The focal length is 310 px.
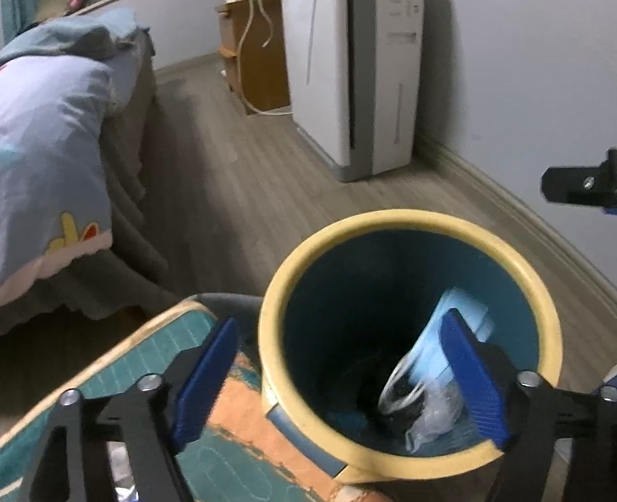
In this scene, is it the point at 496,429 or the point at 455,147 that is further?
the point at 455,147

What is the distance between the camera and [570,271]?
496mm

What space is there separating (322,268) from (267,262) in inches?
13.98

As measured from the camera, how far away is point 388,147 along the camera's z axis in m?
0.79

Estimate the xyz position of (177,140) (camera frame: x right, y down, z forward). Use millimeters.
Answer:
(-544, -439, 1144)

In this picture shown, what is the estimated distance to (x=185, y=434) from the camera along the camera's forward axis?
0.219 ft

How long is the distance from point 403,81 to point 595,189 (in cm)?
70.5

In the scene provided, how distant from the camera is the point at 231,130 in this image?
44.92 inches

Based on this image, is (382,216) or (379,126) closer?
(382,216)

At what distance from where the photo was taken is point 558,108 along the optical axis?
0.41 m

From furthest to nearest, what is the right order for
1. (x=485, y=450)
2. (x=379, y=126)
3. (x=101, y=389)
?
(x=379, y=126), (x=101, y=389), (x=485, y=450)

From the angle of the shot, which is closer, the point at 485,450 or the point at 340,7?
the point at 485,450

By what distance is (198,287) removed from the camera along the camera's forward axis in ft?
2.03

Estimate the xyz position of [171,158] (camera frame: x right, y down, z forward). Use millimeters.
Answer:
(-509, -327, 1035)

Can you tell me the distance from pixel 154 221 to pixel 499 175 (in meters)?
0.90

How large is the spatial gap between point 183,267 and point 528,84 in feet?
2.73

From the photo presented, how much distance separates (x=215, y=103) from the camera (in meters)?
1.42

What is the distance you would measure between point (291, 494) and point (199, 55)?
3.00 metres

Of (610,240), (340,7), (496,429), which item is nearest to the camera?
(496,429)

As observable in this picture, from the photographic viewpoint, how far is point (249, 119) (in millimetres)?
1204

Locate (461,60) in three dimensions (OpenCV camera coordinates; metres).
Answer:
(0.355, -0.453, 0.577)

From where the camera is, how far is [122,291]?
1.464ft

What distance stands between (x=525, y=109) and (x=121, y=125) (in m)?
0.94
